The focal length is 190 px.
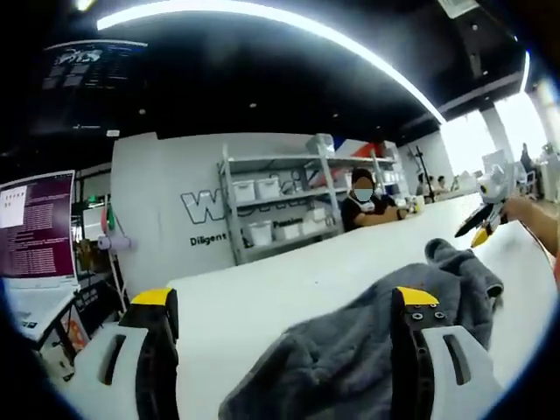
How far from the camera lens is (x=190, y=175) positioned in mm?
2514

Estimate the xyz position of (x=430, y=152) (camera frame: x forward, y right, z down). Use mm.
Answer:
(4721, 5106, -1973)

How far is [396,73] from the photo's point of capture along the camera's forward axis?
1685 millimetres

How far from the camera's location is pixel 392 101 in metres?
2.850

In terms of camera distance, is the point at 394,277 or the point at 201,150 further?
the point at 201,150

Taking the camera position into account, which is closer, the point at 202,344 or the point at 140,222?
the point at 202,344

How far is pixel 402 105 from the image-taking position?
3.030 metres

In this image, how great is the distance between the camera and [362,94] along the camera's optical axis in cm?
260.8

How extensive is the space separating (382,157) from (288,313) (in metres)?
5.665

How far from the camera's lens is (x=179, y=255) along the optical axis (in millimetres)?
2237

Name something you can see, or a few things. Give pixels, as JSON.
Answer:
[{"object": "monitor", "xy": [35, 236]}, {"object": "towel", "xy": [350, 359]}]

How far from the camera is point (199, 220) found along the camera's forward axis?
2481mm

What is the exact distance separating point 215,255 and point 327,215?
5.812 ft

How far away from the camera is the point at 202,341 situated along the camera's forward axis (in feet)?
0.825

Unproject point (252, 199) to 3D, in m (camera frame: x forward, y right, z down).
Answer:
(2.252, -0.376, -0.127)

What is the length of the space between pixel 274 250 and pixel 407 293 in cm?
282.8

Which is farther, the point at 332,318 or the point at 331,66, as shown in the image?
the point at 331,66

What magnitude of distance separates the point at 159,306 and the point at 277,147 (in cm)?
345.0
